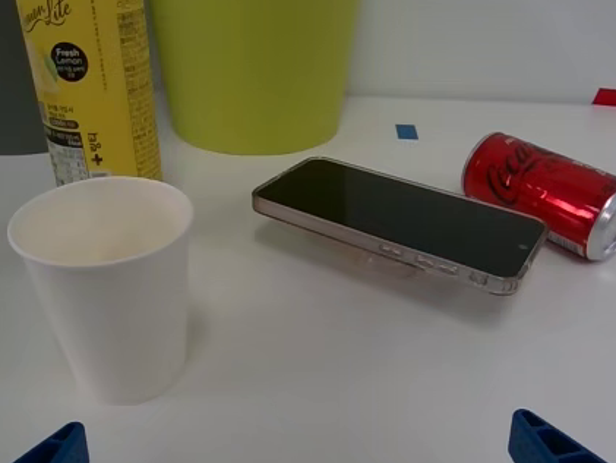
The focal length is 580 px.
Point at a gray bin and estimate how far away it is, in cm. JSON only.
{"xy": [2, 18], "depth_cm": 40.6}
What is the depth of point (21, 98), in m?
0.444
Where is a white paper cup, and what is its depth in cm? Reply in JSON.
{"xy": [106, 280], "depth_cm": 20.6}
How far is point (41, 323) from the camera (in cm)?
30.1
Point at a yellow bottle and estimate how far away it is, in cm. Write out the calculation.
Position in the image: (85, 30)
Endpoints: (21, 22), (144, 7)
Size in pixels = sqrt((144 - 21)^2 + (22 - 7)^2) = 124 px
True size: about 6.2 cm
Depth = focal length * true size / size in pixels = 580 * 6.2 / 124 = 29.0 cm
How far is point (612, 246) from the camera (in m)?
0.359
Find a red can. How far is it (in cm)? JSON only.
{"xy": [552, 194], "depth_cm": 36.0}
